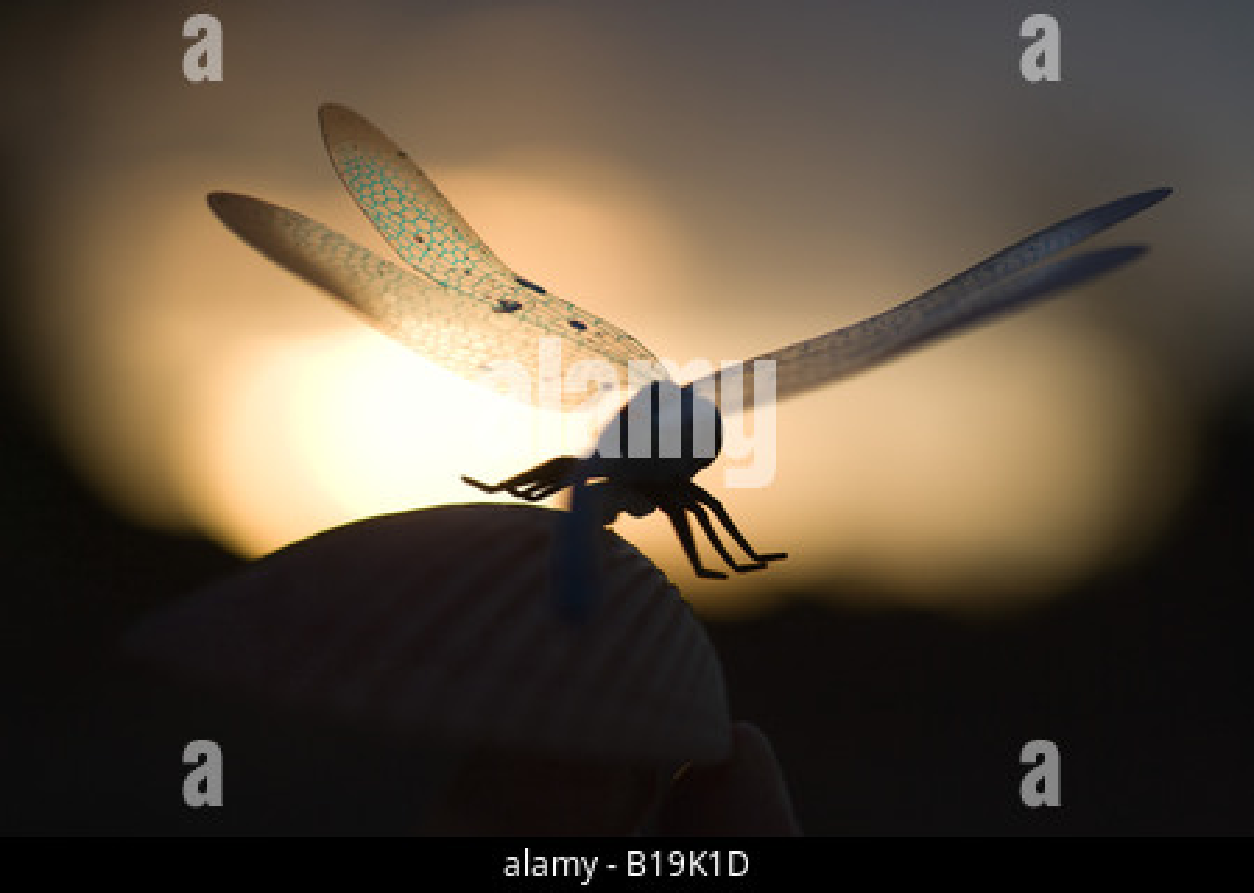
<question>Checking: how far is the white seashell at pixel [462, 640] from my camera right now in centimetres?</question>
<answer>11.7</answer>
<question>Length of the straight line joining the white seashell at pixel [462, 640] and the spot at pixel [462, 565] in centimetres?</question>
<answer>1.0</answer>
<question>From the spot at pixel [300, 579], how far is the spot at pixel [495, 620] in centimetres?</question>
<answer>1.7</answer>
<question>How far away does the spot at pixel [495, 620] sit from the point where this was shot in centimetres?</question>
<answer>11.9</answer>
<question>How far back from the lens is the spot at pixel [652, 735] in centimetres?</question>
<answer>11.3</answer>
<question>what is distance of the spot at pixel [300, 579] to the camera
In centimetres, please.</question>
<answer>12.2</answer>
<question>Find the distance between the spot at pixel [462, 565] and the camera. In centimetres, please.</question>
<answer>12.5</answer>
